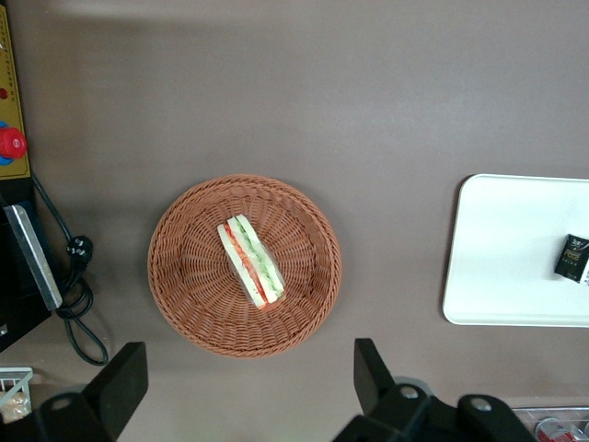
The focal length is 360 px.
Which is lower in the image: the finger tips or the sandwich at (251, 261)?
The finger tips.
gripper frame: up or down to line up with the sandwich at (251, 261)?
Down.
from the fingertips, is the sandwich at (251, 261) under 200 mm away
No.
